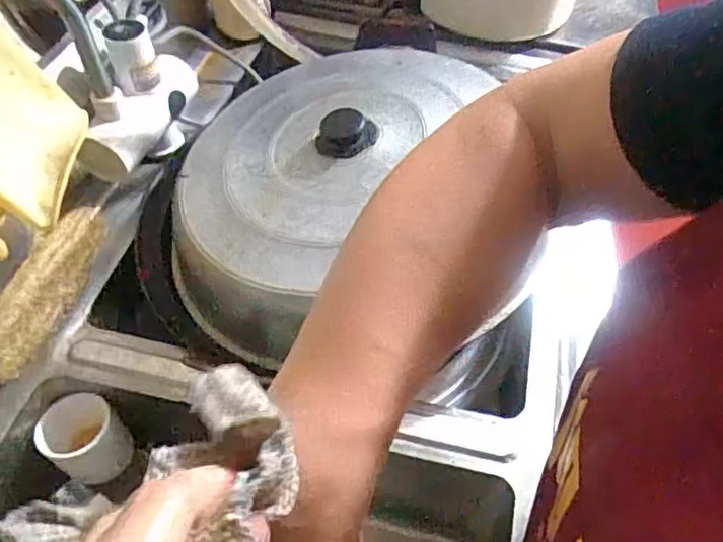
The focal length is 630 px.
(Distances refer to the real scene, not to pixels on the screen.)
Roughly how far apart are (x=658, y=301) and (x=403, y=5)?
0.743 meters

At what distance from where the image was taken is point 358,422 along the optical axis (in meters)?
0.238

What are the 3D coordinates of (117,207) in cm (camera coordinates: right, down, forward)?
(-26.0, -6.9, 70.3)

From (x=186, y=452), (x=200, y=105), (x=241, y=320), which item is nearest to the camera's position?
(x=186, y=452)

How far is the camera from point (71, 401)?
0.577 meters

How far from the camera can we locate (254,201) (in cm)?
55.6

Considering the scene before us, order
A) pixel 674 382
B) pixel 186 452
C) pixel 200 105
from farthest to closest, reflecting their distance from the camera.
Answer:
1. pixel 200 105
2. pixel 674 382
3. pixel 186 452

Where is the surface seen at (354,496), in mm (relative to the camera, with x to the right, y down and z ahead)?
(-2, 81, 231)

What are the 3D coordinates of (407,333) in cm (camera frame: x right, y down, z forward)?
(1.8, 2.5, 25.0)

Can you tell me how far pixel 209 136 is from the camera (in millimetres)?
646

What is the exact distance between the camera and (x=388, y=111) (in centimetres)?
58.2

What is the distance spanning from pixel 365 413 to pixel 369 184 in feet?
1.072

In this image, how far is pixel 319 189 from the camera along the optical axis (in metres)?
0.546

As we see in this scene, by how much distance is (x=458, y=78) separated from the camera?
0.615 metres

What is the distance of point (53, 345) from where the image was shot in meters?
0.585

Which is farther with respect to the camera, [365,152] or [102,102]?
[102,102]

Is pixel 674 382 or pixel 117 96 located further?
pixel 117 96

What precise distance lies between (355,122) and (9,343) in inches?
13.46

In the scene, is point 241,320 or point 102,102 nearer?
point 241,320

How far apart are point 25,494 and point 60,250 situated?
207 mm

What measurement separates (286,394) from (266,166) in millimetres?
359

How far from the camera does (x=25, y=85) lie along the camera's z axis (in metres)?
0.459

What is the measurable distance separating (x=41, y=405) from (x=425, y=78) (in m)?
0.454
